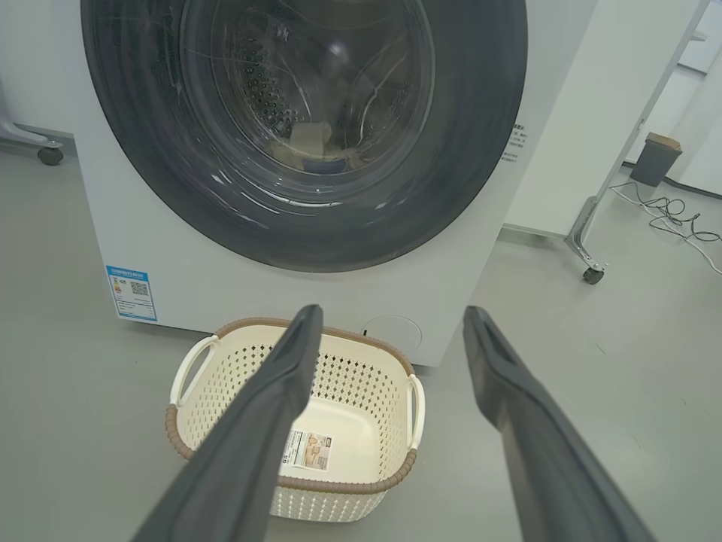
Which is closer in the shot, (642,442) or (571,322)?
(642,442)

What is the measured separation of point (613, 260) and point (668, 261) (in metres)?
0.353

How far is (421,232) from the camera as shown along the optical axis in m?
0.483

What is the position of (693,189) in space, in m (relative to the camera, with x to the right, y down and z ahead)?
(2.941, -0.721, 2.930)

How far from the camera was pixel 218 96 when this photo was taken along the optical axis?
476 millimetres

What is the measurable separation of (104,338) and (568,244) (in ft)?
4.439

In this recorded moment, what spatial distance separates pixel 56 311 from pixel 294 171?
1.735 feet

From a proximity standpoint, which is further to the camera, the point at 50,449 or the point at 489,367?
the point at 50,449

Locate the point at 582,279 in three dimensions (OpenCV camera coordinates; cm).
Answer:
(73.8, 3.1, 116.3)

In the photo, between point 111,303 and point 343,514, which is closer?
point 343,514

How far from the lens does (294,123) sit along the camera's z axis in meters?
0.497

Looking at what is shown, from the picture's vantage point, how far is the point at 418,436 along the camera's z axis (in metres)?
0.428

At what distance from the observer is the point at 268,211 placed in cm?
50.6

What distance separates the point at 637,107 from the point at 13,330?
1.588m

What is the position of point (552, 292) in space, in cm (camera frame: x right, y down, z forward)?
(57.7, 6.7, 106.2)

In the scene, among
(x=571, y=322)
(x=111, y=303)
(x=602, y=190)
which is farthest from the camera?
(x=602, y=190)

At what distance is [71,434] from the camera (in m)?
0.519

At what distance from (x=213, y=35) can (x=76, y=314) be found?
1.822 ft

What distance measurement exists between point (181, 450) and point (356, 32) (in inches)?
19.14

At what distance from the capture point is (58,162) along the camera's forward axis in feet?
3.820

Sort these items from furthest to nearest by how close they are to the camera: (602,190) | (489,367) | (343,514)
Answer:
(602,190) > (343,514) > (489,367)

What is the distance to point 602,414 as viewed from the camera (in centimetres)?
70.5

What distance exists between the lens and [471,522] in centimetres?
50.2
